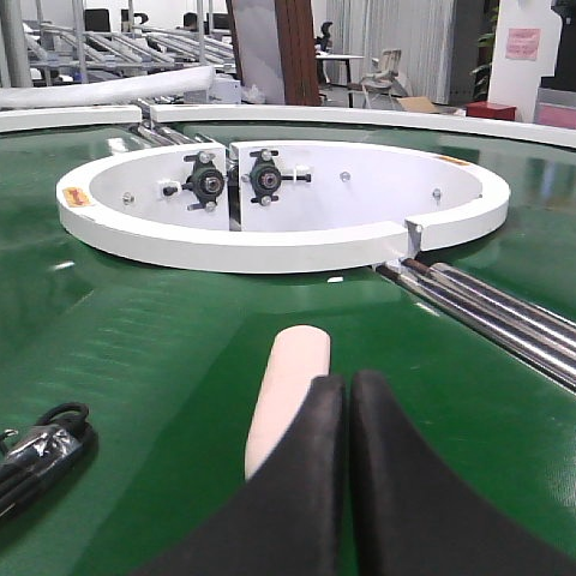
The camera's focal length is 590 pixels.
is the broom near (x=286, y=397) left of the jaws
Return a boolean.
true
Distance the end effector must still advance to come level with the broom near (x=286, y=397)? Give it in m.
0.179 m
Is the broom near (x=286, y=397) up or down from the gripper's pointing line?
down
